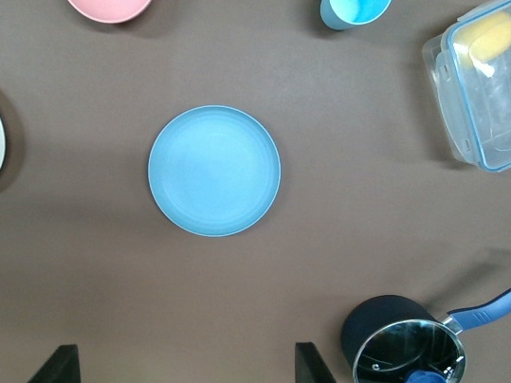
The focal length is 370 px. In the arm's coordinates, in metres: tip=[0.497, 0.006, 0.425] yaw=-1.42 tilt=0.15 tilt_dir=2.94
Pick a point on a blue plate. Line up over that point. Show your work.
Blue plate: pixel (213, 170)
Spot straight below the gripper: (217, 183)
Offset right in the image ~ -0.006 m
Offset up in the image ~ 0.020 m
Image right, in the arm's axes = (cos(yaw), sin(yaw)) = (cos(-1.42), sin(-1.42)) = (0.150, -0.989)
Image up, in the arm's axes = (-sin(yaw), cos(yaw)) = (0.989, 0.150)
Move = offset right * image right + offset up * image up = -0.006 * (0.150, -0.989) + 0.020 * (0.989, 0.150) = (0.019, 0.009) m
New position = tip + move = (0.497, 0.006) + (0.019, 0.009) = (0.516, 0.015) m
Distance to move = sqrt(0.019**2 + 0.009**2) = 0.021 m
Lined up before moving (within 0.02 m)? 0.021 >= 0.02, so no
